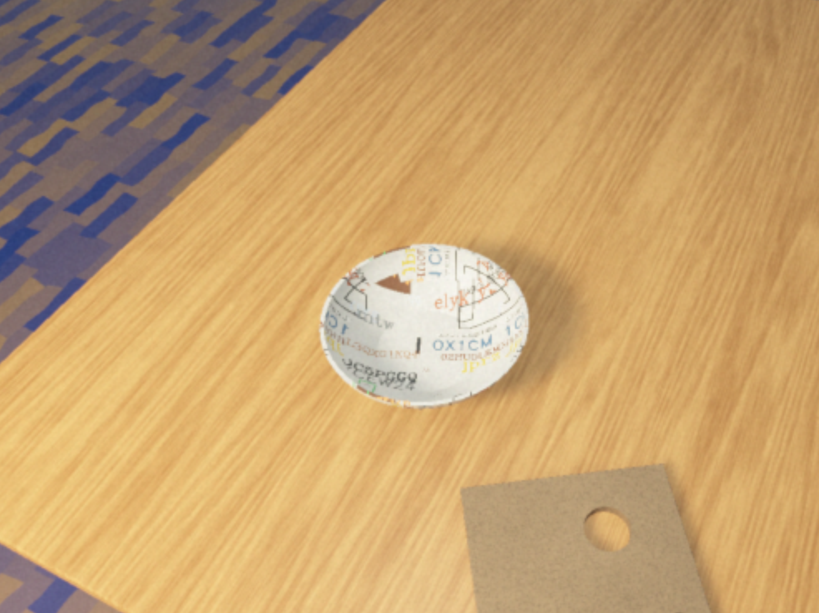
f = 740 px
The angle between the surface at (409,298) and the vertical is 53 deg.
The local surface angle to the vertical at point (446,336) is 90 deg.
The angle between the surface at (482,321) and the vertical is 53 deg.
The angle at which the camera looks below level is 49 deg.
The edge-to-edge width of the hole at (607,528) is 3.5 centimetres.
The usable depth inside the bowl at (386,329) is 4.2 centimetres.
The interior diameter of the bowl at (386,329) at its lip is 16.4 centimetres.
